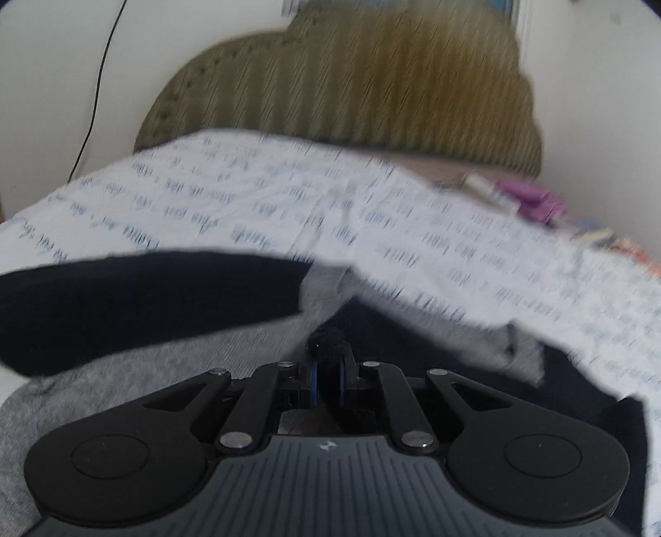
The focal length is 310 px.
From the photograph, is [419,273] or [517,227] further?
[517,227]

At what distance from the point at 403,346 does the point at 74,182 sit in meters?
0.498

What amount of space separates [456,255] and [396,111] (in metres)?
0.796

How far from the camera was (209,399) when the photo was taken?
71mm

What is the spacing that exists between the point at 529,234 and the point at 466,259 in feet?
0.797

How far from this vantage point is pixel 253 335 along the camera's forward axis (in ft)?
0.633

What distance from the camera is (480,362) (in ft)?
0.674

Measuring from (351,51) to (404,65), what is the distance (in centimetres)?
20.9

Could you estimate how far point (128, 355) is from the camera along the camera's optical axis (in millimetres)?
154

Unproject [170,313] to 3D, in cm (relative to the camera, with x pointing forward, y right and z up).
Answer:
(18.8, -10.5, -2.4)

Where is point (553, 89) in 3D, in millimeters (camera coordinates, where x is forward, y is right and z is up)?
(1250, 1382, 1146)

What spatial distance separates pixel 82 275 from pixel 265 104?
72.4 centimetres

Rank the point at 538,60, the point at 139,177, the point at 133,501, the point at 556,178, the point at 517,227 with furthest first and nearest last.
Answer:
the point at 556,178 > the point at 538,60 > the point at 517,227 > the point at 139,177 > the point at 133,501

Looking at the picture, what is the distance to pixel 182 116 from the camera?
2.138 feet

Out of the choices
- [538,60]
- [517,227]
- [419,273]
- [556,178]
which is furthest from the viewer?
[556,178]

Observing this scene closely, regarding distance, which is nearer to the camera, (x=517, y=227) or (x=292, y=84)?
(x=517, y=227)

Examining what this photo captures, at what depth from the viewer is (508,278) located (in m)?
0.325

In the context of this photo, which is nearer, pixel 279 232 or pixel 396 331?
pixel 396 331

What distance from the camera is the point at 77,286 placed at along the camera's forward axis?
0.169 metres

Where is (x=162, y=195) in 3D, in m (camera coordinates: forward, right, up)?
(0.341, -0.207, 0.102)

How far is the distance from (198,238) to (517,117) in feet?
5.403

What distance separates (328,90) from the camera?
78.5cm

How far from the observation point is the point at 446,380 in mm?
83
